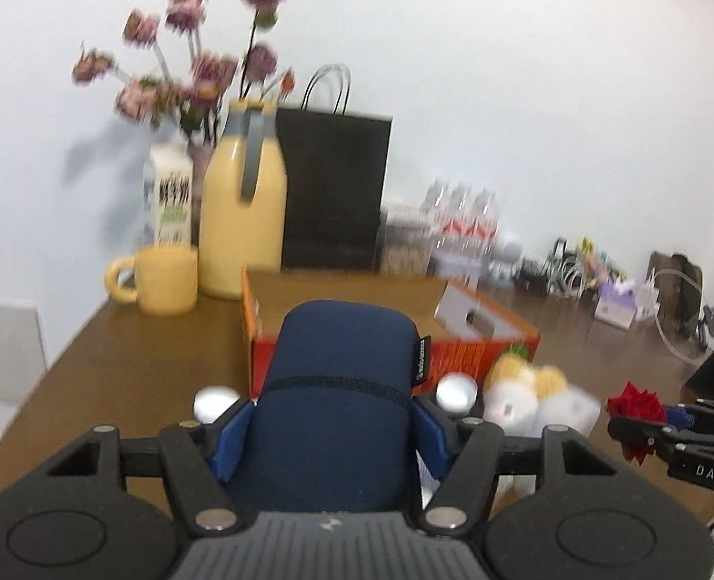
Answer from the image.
The spot at column 28, row 392 lies at roughly 79.8 cm from the camera.
The spot at column 119, row 311 lies at roughly 49.2 cm from the camera.
The spot at column 173, row 399 lies at roughly 33.7 cm from the camera.
The spot at column 40, row 232 lies at roughly 70.4 cm from the camera.
The spot at column 410, row 177 lies at roughly 87.0 cm from the camera.
The spot at column 182, row 52 lies at roughly 66.5 cm from the camera.
The 3D distance between the spot at column 173, row 399 and the spot at column 28, row 392 comes to 90.3 cm.
The camera sees the spot at column 620, row 413 at a depth of 23.4 cm.
